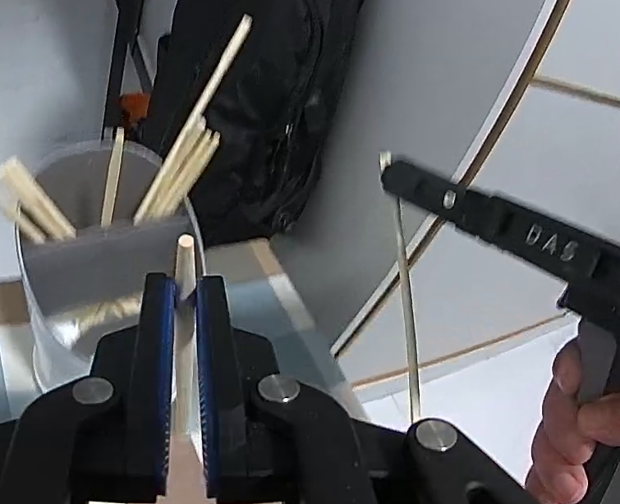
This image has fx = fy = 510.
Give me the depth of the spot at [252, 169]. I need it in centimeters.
53.4cm
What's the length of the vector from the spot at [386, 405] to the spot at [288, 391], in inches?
39.0in
